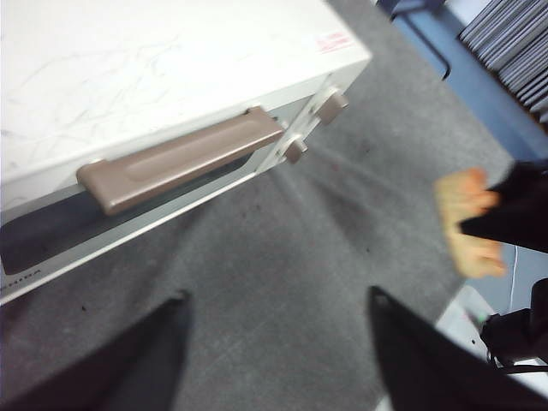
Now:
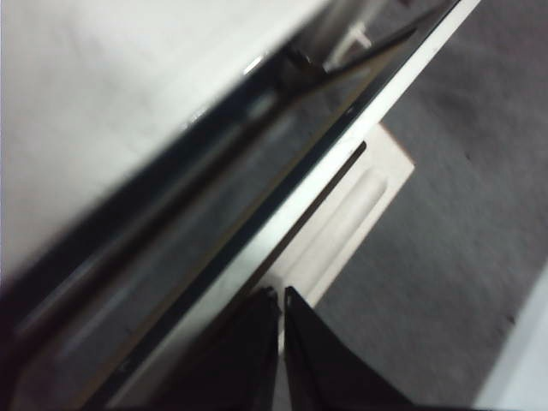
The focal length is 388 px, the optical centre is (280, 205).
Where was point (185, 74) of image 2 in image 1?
[198, 99]
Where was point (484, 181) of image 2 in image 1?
[371, 271]
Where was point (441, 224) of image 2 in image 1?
[335, 292]
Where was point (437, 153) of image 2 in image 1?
[339, 242]
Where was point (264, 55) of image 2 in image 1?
[235, 105]
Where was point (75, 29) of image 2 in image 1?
[154, 68]
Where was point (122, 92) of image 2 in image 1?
[168, 96]
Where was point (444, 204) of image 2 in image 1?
[340, 278]
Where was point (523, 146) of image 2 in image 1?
[402, 255]
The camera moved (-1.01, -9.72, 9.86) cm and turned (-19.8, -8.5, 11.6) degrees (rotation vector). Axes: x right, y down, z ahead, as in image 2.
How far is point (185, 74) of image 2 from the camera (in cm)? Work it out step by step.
Same point in image 1: (198, 99)
Lens distortion: small
Without the rotation = (198, 99) rotated by (19.8, 8.5, -11.6) degrees = (211, -44)
Shift in y = -44 - 74 = -118 px
Pixels from centre = -44 - 205 = -249 px
Depth = (focal length * move down - pixels from centre * move ahead) / shift = (388 * (-9.72) - (-249) * 9.86) / (-118) = (-3771.36 - (-2455.14)) / (-118) = -1316.22 / (-118) = 11.2 cm
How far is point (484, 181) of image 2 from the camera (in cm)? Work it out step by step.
Same point in image 1: (371, 271)
Lens distortion: small
Without the rotation = (371, 271) rotated by (19.8, 8.5, -11.6) degrees = (434, 109)
Shift in y = 109 - 181 = -72 px
Pixels from centre = 109 - 205 = -96 px
Depth = (focal length * move down - pixels from centre * move ahead) / shift = (388 * (-9.72) - (-96) * 9.86) / (-72) = (-3771.36 - (-946.56)) / (-72) = -2824.8 / (-72) = 39.2 cm
